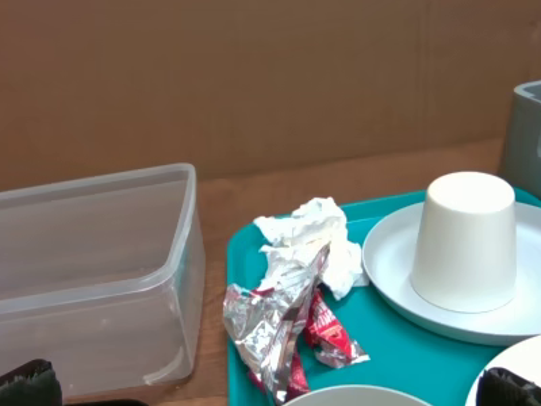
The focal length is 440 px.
If you packed items into a bag while scanning the picture left to right, would the white cup go in after the red packet at (329,339)?
A) yes
B) no
A)
If the arm carries something sideways from the white cup to the red packet at (329,339), which direction does it move across the picture, right or left?
A) left
B) right
A)
